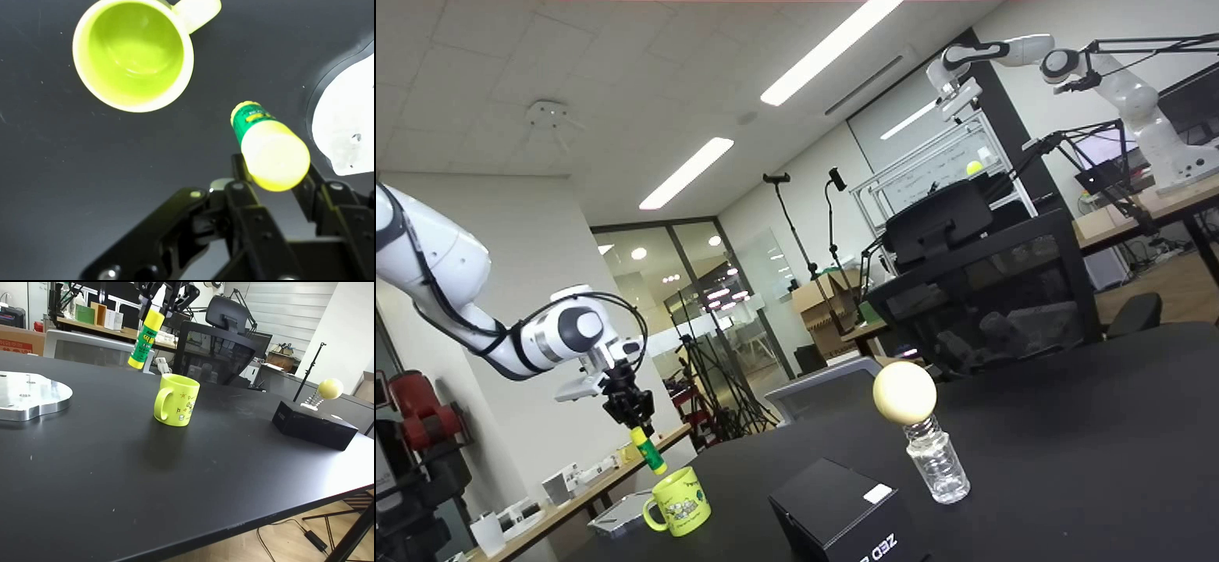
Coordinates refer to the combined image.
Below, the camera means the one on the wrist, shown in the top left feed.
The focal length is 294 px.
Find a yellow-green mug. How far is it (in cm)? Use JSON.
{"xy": [133, 56], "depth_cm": 30.4}
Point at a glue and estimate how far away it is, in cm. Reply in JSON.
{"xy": [275, 153], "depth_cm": 14.5}
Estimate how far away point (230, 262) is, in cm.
8.8
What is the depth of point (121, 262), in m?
0.08
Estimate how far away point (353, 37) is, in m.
0.34
